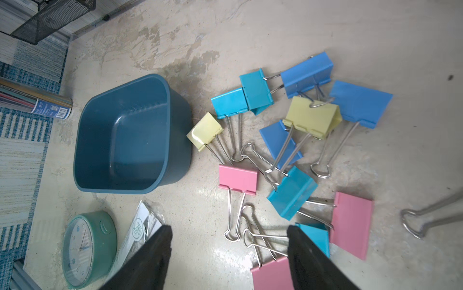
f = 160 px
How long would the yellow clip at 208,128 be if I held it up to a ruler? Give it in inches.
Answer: 1.9 inches.
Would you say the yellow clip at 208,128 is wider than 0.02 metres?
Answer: Yes.
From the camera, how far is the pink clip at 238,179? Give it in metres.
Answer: 0.212 metres or so.
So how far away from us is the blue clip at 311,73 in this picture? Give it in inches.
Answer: 7.1 inches, roughly.
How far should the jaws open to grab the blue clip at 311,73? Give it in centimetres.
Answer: About 3.3 centimetres.
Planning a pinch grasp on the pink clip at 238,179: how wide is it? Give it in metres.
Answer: roughly 0.031 metres
